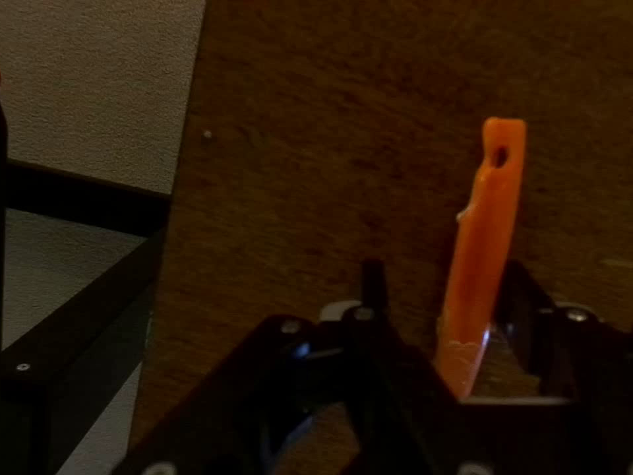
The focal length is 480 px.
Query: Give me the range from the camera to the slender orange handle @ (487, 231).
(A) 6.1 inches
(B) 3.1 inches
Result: A
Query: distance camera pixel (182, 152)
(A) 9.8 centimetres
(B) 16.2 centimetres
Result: B
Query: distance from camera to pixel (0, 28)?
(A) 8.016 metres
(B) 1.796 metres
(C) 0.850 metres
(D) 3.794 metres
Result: C
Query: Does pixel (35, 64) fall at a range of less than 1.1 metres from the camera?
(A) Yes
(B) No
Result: A
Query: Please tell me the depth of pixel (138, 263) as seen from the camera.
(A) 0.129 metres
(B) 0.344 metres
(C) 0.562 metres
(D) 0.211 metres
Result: C
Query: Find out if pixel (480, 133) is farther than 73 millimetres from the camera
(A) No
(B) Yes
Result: B
